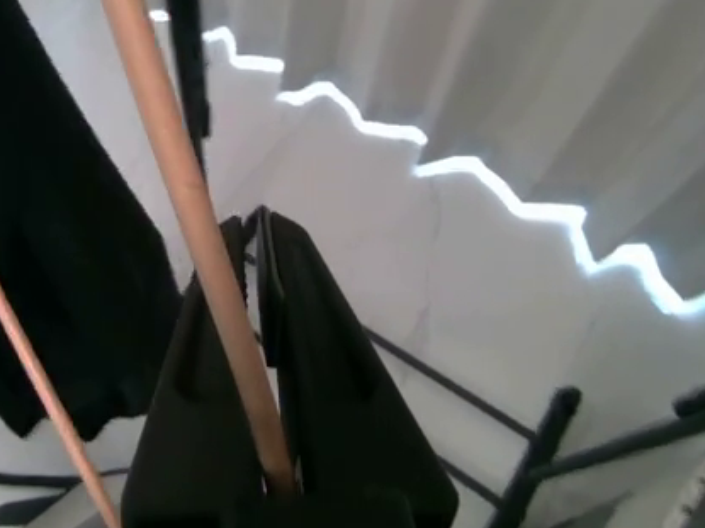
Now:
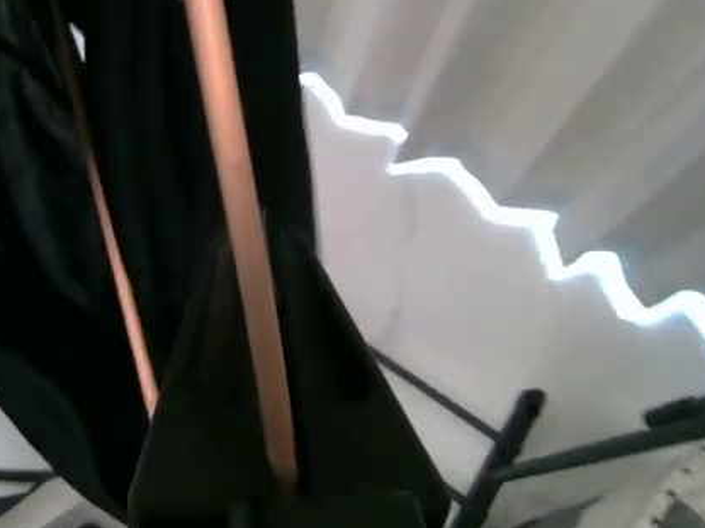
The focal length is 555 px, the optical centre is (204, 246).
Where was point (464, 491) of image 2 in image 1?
[499, 491]
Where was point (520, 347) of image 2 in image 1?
[553, 344]
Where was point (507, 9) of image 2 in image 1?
[518, 6]
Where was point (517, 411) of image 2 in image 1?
[552, 410]
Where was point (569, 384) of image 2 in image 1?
[607, 380]
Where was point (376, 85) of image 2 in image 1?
[393, 91]
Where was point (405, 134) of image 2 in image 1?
[425, 137]
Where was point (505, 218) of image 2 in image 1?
[533, 213]
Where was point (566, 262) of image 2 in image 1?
[598, 257]
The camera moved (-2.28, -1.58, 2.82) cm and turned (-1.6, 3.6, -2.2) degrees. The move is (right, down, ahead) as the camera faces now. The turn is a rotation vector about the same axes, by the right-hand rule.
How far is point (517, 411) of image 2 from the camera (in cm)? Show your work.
Same point in image 1: (552, 410)
Lens distortion: small
With the camera's turn undone = (552, 410) rotated by (1.6, -3.6, 2.2) degrees = (497, 400)
Parallax in x = 497 - 517 = -20 px
Pixels from centre = 497 - 204 = 293 px
Depth = (focal length * move right - pixels from centre * move ahead) / parallax = (555 * (-2.28) - 293 * 2.82) / (-20) = (-1265.4 - 826.26) / (-20) = -2091.66 / (-20) = 104.6 cm
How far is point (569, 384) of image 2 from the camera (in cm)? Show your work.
Same point in image 1: (607, 380)
Lens distortion: too large to triangulate
Estimated depth ~ 109.8 cm
